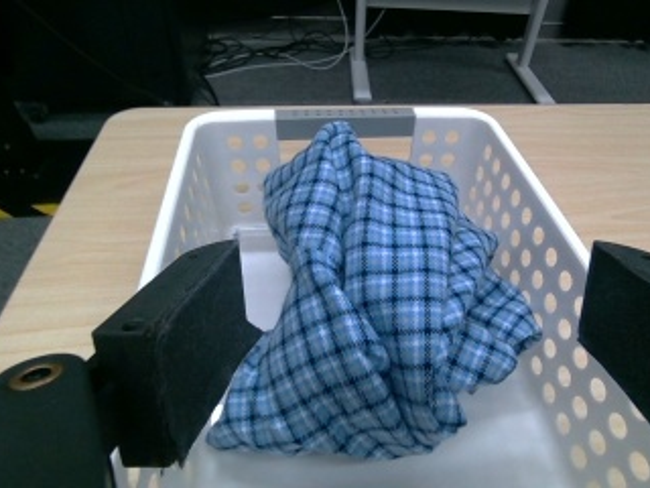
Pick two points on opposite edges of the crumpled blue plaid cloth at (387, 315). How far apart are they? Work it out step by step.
Real size ≈ 12.0 cm
Edge pixels: (356, 457), (421, 168)
Size in the image = √((421 − 356)² + (457 − 168)²) = 296 px
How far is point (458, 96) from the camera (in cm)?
177.7
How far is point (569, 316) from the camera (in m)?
0.185
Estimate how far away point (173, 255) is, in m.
0.177
